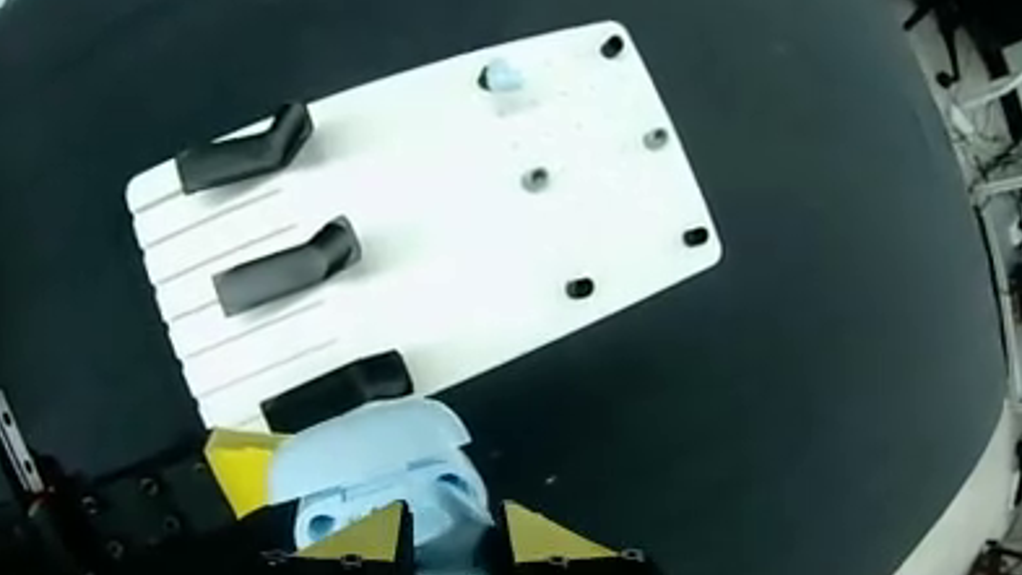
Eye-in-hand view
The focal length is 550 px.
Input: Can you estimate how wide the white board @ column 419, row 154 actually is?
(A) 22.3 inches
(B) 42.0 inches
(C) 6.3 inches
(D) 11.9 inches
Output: C
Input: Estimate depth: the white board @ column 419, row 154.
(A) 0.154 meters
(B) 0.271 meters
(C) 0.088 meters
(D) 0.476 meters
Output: B
